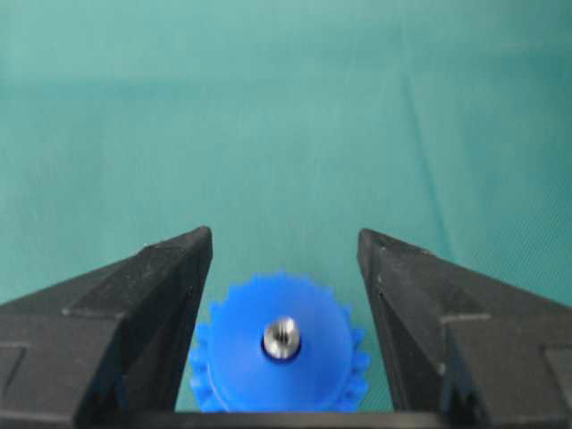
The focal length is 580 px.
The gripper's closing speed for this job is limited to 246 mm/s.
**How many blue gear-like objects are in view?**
One

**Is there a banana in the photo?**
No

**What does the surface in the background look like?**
A plain green surface with creases

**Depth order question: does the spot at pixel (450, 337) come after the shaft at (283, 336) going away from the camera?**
no

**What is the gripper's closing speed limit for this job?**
246 mm/s

